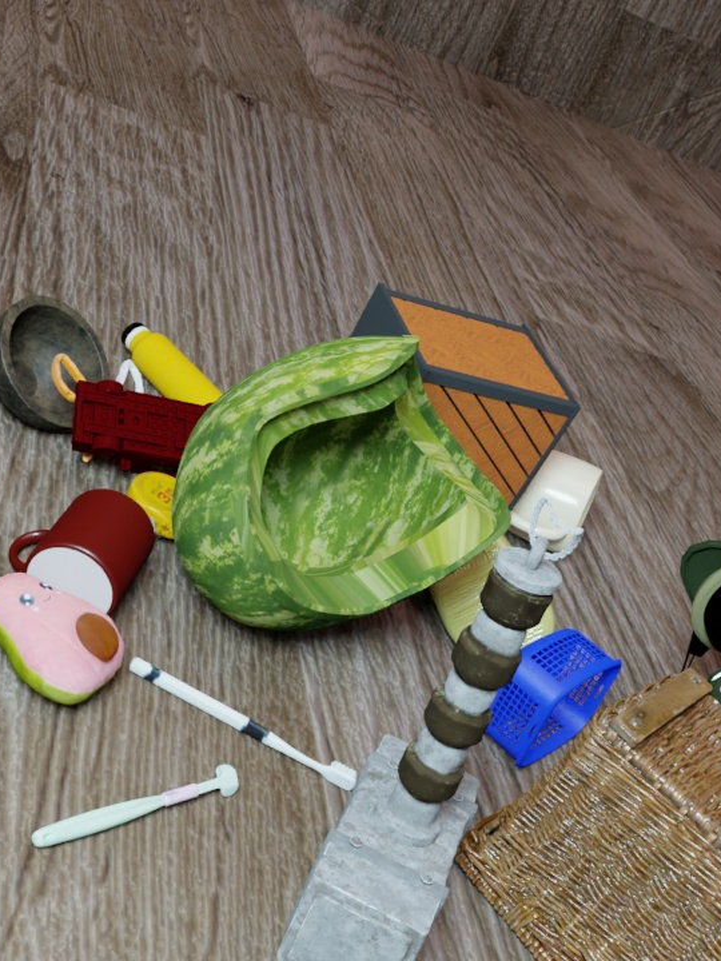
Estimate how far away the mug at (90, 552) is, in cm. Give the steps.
Edges: (16, 538), (128, 590)
Real size ≈ 9.4 cm
Apparent size = sqrt((128 - 16)^2 + (590 - 538)^2) = 123 px
Focal length ≈ 1230 px
Distance = focal length * real size / apparent size = 1230 * 9.4 / 123 = 94.0 cm
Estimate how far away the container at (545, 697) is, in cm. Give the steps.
Edges: (590, 640), (509, 755)
Real size ≈ 11.6 cm
Apparent size = sqrt((590 - 509)^2 + (755 - 640)^2) = 141 px
Distance = focal length * real size / apparent size = 1230 * 11.6 / 141 = 101.2 cm
